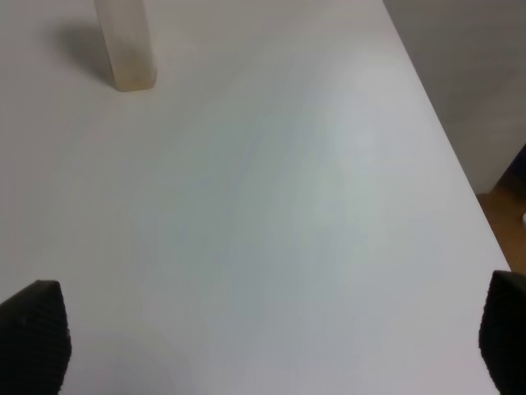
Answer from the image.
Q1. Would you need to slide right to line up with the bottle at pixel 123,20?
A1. no

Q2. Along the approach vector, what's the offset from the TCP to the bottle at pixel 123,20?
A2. approximately 374 millimetres

